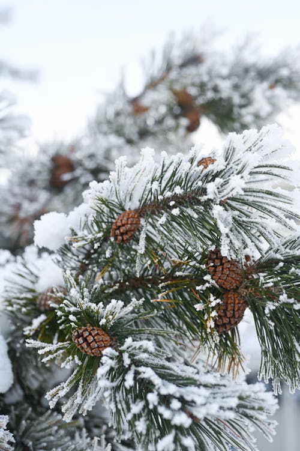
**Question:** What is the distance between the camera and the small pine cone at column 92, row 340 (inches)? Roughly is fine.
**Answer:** 23

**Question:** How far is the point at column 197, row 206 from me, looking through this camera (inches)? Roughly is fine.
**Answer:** 23

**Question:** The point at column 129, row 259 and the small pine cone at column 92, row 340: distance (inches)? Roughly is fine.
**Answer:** 4

